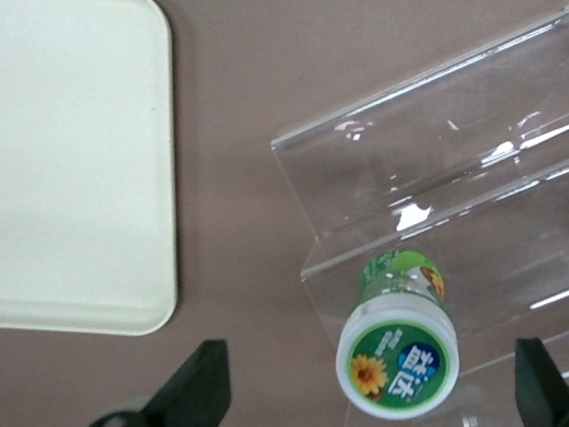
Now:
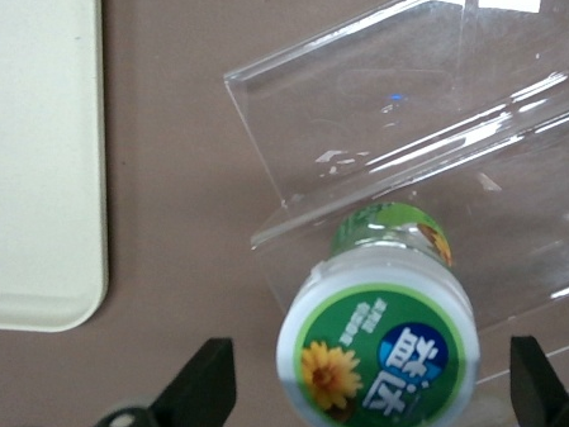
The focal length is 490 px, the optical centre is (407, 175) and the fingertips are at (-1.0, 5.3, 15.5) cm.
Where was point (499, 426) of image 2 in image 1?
[476, 404]
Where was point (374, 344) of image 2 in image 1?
[395, 355]
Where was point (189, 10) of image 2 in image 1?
[240, 88]
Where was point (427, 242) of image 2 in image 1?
[427, 283]
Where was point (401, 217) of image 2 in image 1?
[408, 263]
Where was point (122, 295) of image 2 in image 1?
[188, 306]
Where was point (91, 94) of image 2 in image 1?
[165, 152]
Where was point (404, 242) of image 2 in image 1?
[411, 288]
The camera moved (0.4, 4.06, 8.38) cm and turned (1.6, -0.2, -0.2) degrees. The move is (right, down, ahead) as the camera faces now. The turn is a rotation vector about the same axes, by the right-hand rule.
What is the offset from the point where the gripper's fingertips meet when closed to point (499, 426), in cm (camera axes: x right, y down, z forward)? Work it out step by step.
Same point in image 1: (476, 404)
Lens distortion: small
Corrected for the turn = (476, 404) rotated by (-1.6, 0.2, 0.2) degrees = (478, 421)
Shift in x = 478 - 499 = -21 px
Pixels from centre = 478 - 407 = 71 px
Depth = (focal length × move right - pixels from centre × move ahead) / shift = (490 × 0.4 - 71 × 8.38) / (-21) = (196 - 594.98) / (-21) = -398.98 / (-21) = 19.0 cm
Right of the camera = (x - centre x) × depth / focal length = (499 - 407) × 19.0 / 490 = 3.6 cm
Down from the camera = (y - centre y) × depth / focal length = (426 - 175) × 19.0 / 490 = 9.7 cm
Offset = (right, down, depth) - fingertips = (3.6, 9.7, 19.0) - (-1.0, 5.3, 15.5) = (4.6, 4.4, 3.5) cm
Would the fingertips close on that exact spot? no
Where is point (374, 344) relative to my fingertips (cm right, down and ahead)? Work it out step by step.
Same point in image 1: (395, 355)
Lens distortion: small
Corrected for the turn = (395, 355) rotated by (-1.6, 0.2, 0.2) degrees = (396, 371)
Shift in y = 371 - 344 = 27 px
Pixels from centre = 371 - 175 = 196 px
Depth = (focal length × move down - pixels from centre × move ahead) / shift = (490 × 4.06 - 196 × 8.38) / 27 = (1989.4 - 1642.48) / 27 = 346.92 / 27 = 12.8 cm
Right of the camera = (x - centre x) × depth / focal length = (374 - 407) × 12.8 / 490 = -0.9 cm
Down from the camera = (y - centre y) × depth / focal length = (344 - 175) × 12.8 / 490 = 4.4 cm
Offset = (right, down, depth) - fingertips = (-0.9, 4.4, 12.8) - (-1.0, 5.3, 15.5) = (0.1, -0.9, -2.7) cm
Would the fingertips close on that exact spot? maybe
